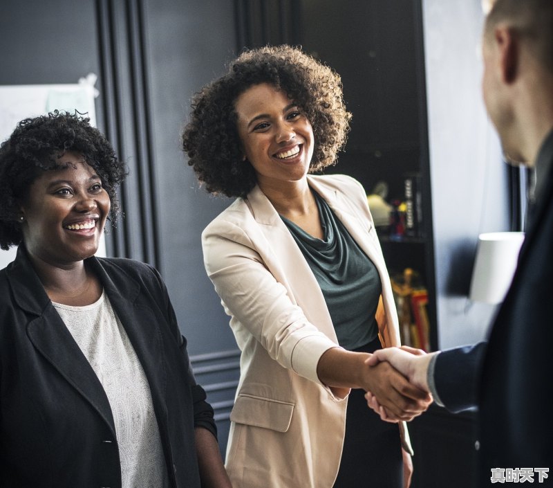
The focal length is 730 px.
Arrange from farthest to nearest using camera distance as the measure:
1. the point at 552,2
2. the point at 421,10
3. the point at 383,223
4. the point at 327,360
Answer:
1. the point at 383,223
2. the point at 421,10
3. the point at 327,360
4. the point at 552,2

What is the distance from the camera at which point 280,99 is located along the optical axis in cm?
202

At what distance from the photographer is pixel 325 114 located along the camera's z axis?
222cm

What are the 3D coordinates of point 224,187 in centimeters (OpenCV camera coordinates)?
(-15, -17, 212)

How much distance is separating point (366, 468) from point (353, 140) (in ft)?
7.41

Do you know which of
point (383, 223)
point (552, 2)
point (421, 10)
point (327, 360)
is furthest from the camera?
point (383, 223)

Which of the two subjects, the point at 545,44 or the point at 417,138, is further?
the point at 417,138

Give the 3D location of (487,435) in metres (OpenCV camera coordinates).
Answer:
(0.31, 0.28, 1.07)

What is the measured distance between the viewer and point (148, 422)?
1669mm

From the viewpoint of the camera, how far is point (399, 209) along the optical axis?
12.2 feet

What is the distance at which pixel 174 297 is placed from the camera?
397 centimetres

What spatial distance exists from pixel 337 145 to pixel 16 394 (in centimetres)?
127

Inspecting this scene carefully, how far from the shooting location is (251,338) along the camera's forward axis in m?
1.93

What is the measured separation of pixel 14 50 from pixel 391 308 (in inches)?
98.6

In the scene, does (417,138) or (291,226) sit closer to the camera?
(291,226)

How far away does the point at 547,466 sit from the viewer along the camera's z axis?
1.03m

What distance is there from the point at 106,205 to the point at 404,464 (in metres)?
1.10

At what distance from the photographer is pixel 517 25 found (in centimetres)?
101

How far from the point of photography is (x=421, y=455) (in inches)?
141

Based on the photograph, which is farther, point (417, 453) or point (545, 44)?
point (417, 453)

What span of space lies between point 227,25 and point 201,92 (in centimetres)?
204

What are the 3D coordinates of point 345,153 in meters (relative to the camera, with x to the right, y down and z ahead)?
(0.38, -0.50, 3.98)

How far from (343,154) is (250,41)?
835 mm
